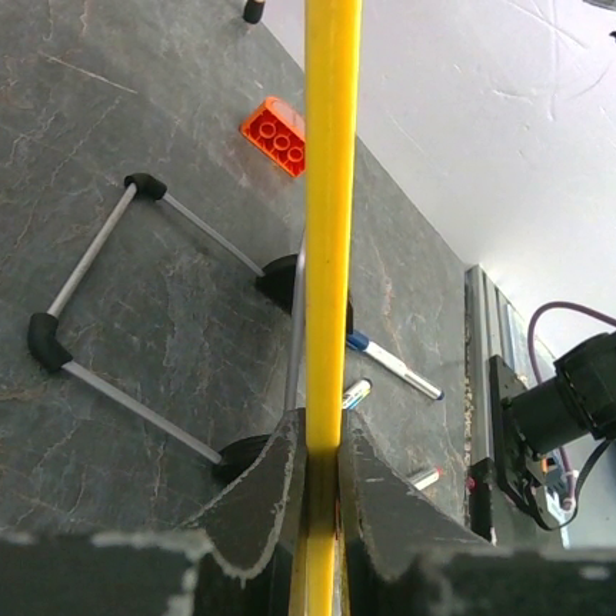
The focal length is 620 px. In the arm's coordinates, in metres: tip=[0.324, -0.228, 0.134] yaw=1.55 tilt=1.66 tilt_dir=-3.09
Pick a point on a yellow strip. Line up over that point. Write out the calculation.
Yellow strip: pixel (325, 353)
Spot straight below the gripper: (73, 592)
Error right in the picture ~ -0.031 m (measured parallel to the ground, though from here the point appears right of the landing spot)
Error up in the picture ~ -0.023 m (measured parallel to the ground, though from here the point appears above the landing spot)
Picture right, in the arm's axes = (cos(yaw), sin(yaw)) = (cos(1.55), sin(1.55)) = (0.021, 1.000)
Picture up, in the arm's axes = (-sin(yaw), cos(yaw)) = (-1.000, 0.021)
Move = error right * picture right + error up * picture up = -0.031 * (0.021, 1.000) + (-0.023) * (-1.000, 0.021) = (0.022, -0.031) m
Target = tip + move = (0.324, -0.228) + (0.022, -0.031) = (0.346, -0.259) m
Distance to move = sqrt(0.022**2 + (-0.031)**2) = 0.038 m
Lined up before moving (within 0.02 m)? 0.038 >= 0.02, so no
